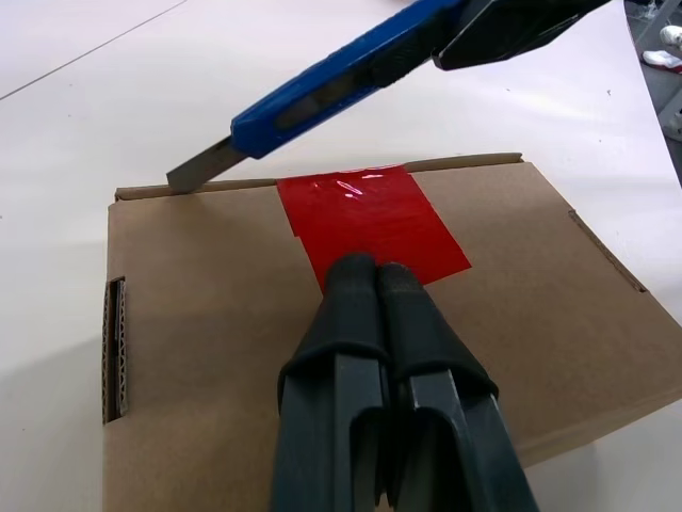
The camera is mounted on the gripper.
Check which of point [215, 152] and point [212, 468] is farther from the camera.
point [215, 152]

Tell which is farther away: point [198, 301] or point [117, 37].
point [117, 37]

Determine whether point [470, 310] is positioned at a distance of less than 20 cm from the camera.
Yes.

